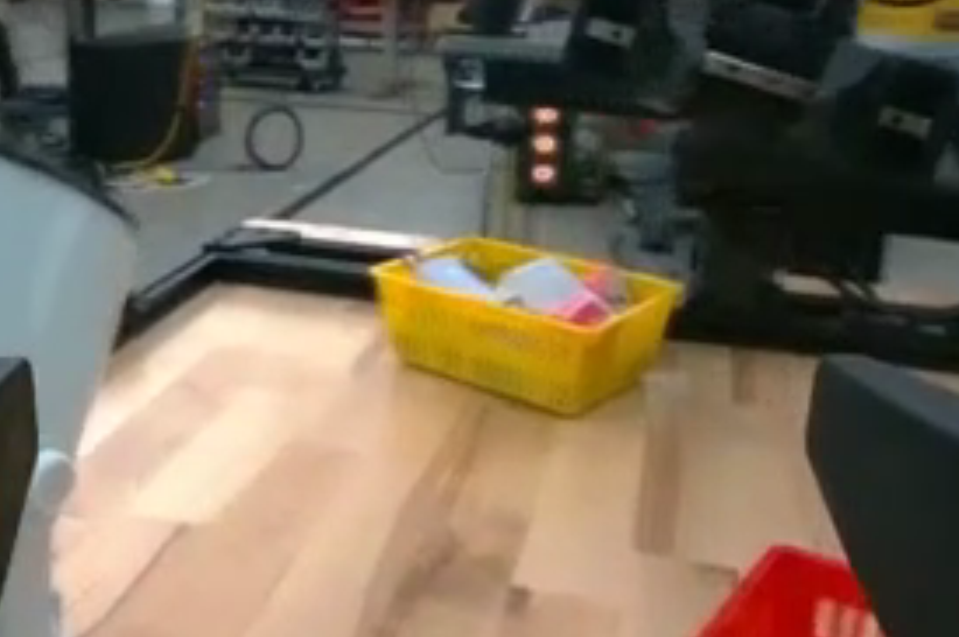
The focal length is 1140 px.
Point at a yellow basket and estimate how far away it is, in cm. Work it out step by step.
Location: (547, 362)
Edge pixels: (378, 293), (651, 355)
Span in pixels = sqrt((651 - 378)**2 + (355 - 293)**2) = 280 px
Real span ~ 15.9 cm
Distance from the camera = focal length * real span / span in pixels = 1140 * 15.9 / 280 = 64.7 cm
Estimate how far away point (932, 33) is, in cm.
105.7
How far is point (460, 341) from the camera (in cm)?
64.4
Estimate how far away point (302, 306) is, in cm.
78.4
